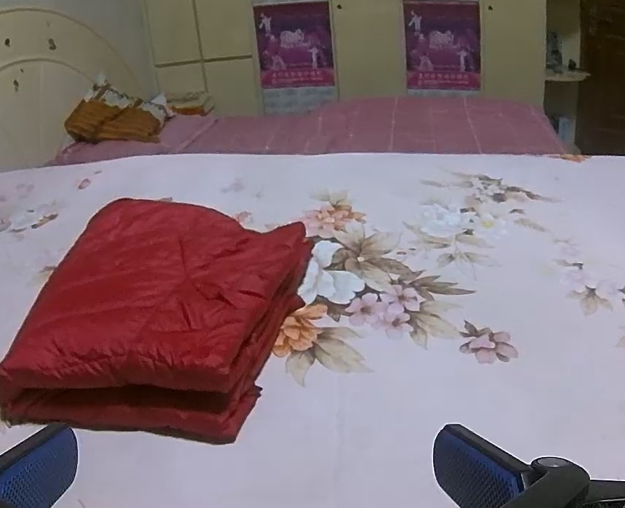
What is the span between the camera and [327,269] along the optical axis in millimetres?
572

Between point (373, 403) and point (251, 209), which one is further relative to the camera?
point (251, 209)

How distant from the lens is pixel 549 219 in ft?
2.142

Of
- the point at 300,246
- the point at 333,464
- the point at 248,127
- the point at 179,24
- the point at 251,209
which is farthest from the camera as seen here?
the point at 179,24

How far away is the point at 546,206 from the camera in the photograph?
69.0 cm

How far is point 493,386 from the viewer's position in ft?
1.305

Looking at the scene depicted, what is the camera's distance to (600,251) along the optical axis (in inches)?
22.69

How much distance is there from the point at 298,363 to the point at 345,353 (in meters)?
0.040

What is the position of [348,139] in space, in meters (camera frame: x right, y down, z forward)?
(0.120, -0.372, 1.753)

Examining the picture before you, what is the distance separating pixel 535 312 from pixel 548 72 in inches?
98.93

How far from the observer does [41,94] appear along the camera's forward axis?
166.6 centimetres

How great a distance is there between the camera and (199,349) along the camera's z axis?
1.163ft

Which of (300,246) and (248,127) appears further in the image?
(248,127)

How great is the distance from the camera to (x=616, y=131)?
111.89 inches

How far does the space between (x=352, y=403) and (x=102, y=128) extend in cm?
179.3

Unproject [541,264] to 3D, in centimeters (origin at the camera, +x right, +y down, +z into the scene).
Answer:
(24.9, 0.8, 55.6)

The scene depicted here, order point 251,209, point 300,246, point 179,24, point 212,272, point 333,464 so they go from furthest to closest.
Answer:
point 179,24
point 251,209
point 300,246
point 212,272
point 333,464

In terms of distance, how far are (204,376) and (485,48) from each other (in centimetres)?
248.0

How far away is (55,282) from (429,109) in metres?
1.814

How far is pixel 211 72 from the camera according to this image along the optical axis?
8.501 ft

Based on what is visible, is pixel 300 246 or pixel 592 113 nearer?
pixel 300 246

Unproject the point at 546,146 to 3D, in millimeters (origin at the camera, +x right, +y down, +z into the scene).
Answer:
(755, -354, 1620)

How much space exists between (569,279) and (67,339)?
47.8cm
